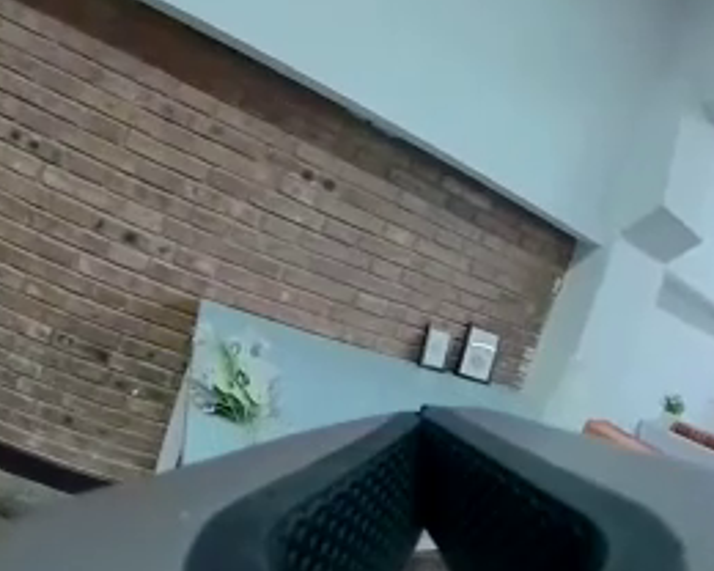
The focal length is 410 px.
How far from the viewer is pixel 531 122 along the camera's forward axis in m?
1.244

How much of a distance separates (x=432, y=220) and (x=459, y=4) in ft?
2.365

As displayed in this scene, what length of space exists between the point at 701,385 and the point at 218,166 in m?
3.159

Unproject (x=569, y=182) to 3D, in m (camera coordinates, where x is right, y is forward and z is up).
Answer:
(0.779, 1.356, 0.363)

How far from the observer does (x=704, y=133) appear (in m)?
1.294

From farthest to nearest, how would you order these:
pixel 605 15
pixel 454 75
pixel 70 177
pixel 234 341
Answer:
pixel 605 15, pixel 454 75, pixel 70 177, pixel 234 341

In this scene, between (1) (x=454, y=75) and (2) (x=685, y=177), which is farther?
(2) (x=685, y=177)

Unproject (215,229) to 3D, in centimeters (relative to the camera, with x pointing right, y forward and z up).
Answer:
(-40.1, 115.4, 15.0)

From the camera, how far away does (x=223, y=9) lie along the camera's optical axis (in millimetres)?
889

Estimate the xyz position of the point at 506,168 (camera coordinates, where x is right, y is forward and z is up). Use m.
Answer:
(0.487, 1.253, 0.375)

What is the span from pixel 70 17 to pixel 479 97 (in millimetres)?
1218

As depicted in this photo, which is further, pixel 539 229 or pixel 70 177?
pixel 539 229

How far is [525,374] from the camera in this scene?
1684 millimetres

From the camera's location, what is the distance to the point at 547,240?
1558 millimetres

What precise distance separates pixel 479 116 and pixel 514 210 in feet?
1.442

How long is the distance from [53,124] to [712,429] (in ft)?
9.915

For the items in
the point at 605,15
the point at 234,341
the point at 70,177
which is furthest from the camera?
the point at 605,15

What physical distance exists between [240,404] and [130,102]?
2.835 ft

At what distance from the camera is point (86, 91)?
95.1 cm

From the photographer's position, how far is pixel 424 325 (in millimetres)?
1454

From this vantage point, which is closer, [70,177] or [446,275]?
[70,177]

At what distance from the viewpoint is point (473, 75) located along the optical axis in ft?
3.728

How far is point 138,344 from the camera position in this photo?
116.5 cm
